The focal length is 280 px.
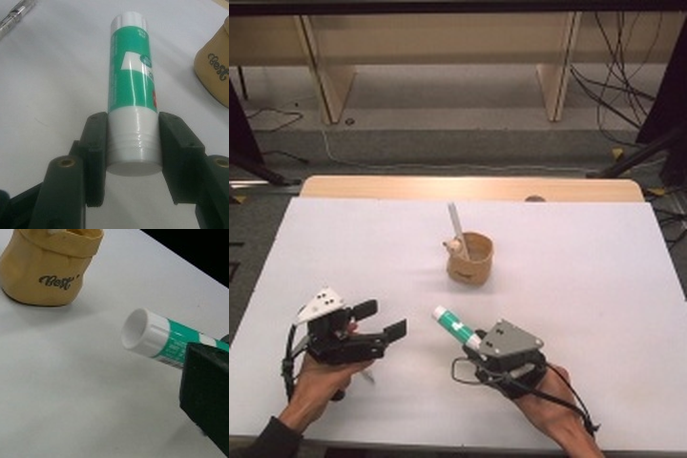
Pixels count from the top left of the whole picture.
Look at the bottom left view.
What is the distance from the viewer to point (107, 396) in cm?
22.2

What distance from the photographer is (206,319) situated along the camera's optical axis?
0.418 m

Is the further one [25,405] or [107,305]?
[107,305]

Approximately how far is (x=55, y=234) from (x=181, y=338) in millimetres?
128

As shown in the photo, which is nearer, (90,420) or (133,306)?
(90,420)

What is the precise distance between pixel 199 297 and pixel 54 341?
30.1cm

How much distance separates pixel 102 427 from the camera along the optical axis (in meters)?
0.198

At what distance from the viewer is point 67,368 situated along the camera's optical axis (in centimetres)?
22.3

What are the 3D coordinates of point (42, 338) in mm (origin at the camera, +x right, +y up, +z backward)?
(-61, 4, -235)

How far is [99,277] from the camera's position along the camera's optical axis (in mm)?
373

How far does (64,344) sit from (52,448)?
3.86 inches

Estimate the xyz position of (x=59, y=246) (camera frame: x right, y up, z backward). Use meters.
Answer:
(-0.045, 0.079, -0.225)

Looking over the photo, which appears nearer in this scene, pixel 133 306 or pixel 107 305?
pixel 107 305

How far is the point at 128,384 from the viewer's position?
0.244 metres

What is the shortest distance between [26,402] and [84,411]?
4.2cm

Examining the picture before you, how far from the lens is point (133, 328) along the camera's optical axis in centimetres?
16.9

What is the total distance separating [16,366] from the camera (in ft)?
0.655

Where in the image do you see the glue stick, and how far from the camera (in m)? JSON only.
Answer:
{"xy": [176, 340], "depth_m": 0.165}
